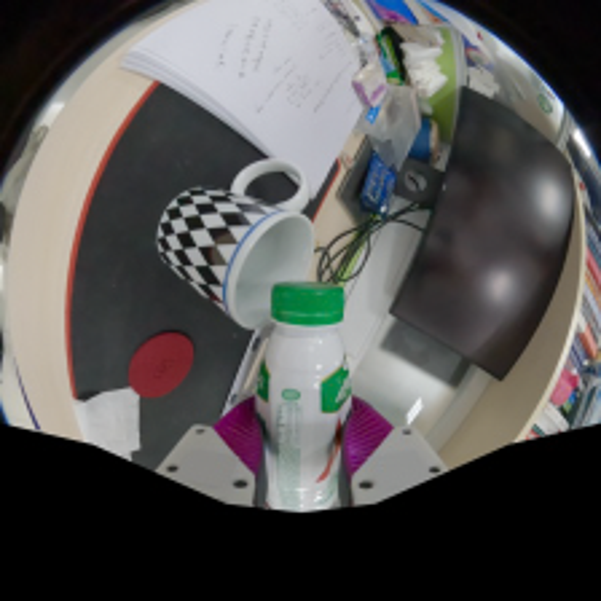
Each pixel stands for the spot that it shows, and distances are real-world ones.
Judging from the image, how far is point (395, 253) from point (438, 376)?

12.1 inches

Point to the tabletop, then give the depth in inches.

(433, 390), 18.2 inches

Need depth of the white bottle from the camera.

3.8 inches

